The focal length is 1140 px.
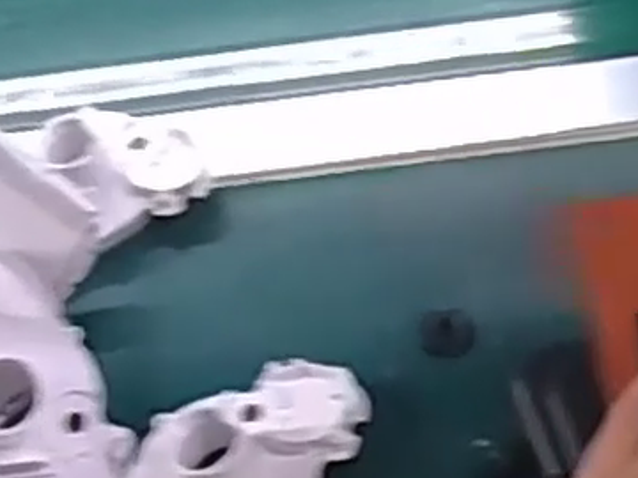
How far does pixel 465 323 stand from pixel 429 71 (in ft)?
0.46

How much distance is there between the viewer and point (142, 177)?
461 mm

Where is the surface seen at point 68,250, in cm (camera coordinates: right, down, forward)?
(-9.7, 0.4, 45.8)

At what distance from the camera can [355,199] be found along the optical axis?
49.0 centimetres

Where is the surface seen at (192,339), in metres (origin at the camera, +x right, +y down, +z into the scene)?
(-0.048, 0.038, 0.450)

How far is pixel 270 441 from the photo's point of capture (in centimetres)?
39.4

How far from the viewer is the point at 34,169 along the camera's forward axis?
444 millimetres

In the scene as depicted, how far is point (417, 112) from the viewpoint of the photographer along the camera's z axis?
497 millimetres

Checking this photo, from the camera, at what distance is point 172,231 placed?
1.574 feet

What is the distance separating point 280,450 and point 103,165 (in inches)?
5.47

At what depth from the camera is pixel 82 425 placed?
41.3cm

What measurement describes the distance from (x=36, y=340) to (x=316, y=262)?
0.376 feet

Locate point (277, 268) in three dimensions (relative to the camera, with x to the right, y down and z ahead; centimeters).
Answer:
(-1.6, 1.1, 47.3)

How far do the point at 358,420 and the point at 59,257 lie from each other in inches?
5.46

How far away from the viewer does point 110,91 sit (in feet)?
1.67

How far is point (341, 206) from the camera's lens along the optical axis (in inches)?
19.26

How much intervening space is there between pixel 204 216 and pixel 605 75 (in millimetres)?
182
